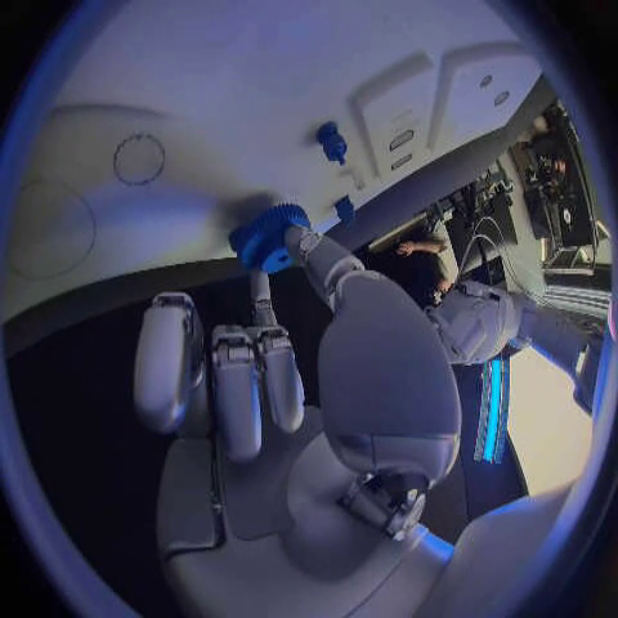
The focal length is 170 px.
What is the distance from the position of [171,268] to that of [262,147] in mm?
117

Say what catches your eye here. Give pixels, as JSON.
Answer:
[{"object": "board", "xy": [195, 104]}, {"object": "gear", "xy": [268, 234]}]

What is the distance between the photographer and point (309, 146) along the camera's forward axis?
92mm

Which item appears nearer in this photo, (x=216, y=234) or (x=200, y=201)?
(x=200, y=201)

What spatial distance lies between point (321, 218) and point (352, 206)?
1.67 inches

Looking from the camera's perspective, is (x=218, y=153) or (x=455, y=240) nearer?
(x=218, y=153)

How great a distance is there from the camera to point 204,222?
10.5cm

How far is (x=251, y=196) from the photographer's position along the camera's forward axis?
111 mm

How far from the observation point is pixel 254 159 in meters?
0.083

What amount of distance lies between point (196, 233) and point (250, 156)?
64 mm

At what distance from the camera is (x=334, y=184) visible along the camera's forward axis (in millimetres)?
148

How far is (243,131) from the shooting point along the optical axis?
0.209 ft

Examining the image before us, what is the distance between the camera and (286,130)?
7.4cm

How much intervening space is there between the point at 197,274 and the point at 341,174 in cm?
17.3

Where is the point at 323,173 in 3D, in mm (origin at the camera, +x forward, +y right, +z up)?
(126, 16, 88)

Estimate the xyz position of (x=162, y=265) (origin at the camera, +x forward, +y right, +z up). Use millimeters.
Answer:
(115, -119, 28)

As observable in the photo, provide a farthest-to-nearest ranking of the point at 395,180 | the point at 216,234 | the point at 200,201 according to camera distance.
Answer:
the point at 395,180
the point at 216,234
the point at 200,201

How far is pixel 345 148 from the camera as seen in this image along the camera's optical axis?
0.085 m
